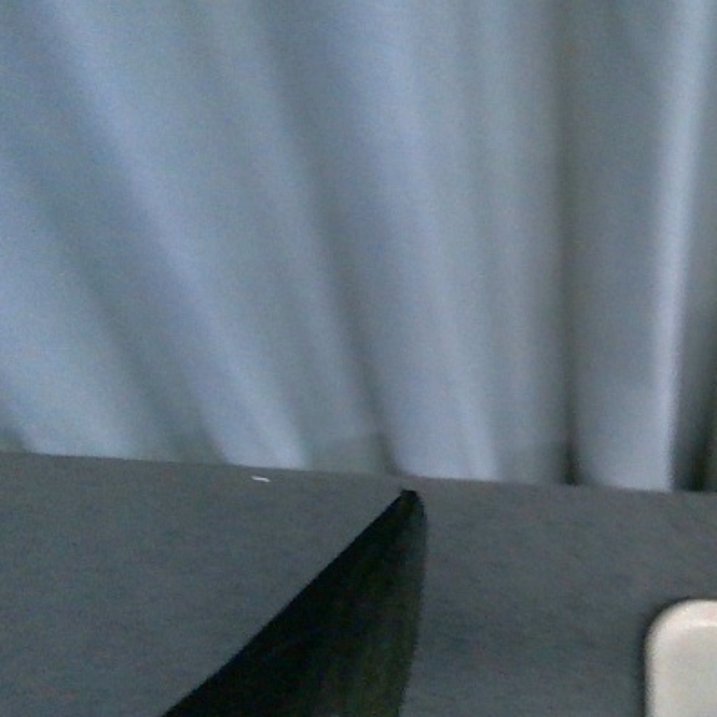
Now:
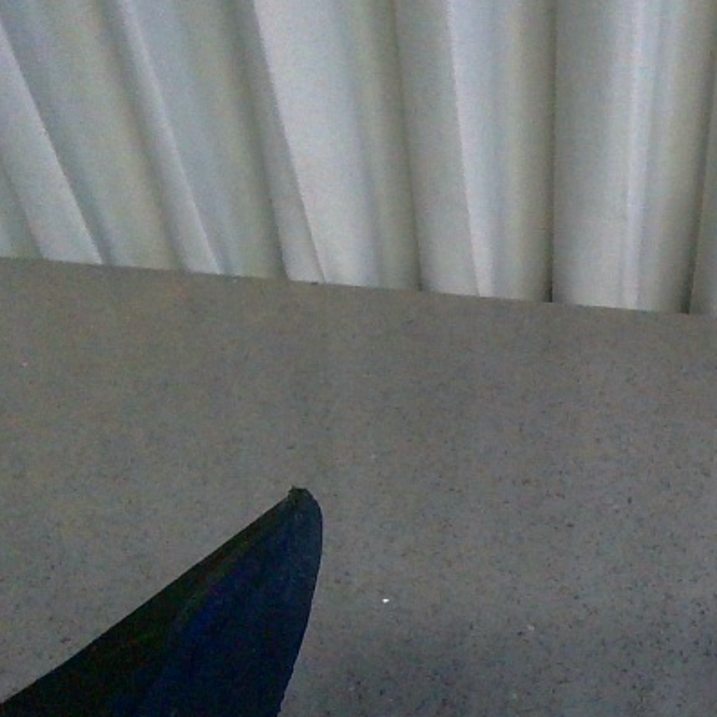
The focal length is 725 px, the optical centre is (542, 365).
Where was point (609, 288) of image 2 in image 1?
[446, 454]
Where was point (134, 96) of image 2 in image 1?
out of view
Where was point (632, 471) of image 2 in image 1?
out of view
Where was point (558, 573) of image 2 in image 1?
out of view
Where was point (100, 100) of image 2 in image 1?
out of view
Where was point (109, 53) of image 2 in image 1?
out of view
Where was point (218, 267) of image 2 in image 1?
out of view
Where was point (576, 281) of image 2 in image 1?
[399, 448]
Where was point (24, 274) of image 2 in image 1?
out of view
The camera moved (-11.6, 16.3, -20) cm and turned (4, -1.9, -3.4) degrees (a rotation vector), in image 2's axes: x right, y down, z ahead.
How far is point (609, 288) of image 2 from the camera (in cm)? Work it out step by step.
Same point in image 1: (446, 454)
Lens distortion: small
Corrected for the turn = (446, 454) rotated by (-4, 1.9, 3.4) degrees = (463, 500)
Shift in y = 500 - 288 = 212 px
Pixels from centre = 500 - 365 = 135 px
Depth = (focal length * move down - pixels from centre * move ahead) / shift = (725 * 16.3 - 135 * (-20)) / 212 = (11817.5 - (-2700)) / 212 = 14517.5 / 212 = 68.5 cm
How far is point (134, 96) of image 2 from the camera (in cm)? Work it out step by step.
Same point in image 1: out of view, so can't triangulate
Estimated depth: about 63.8 cm
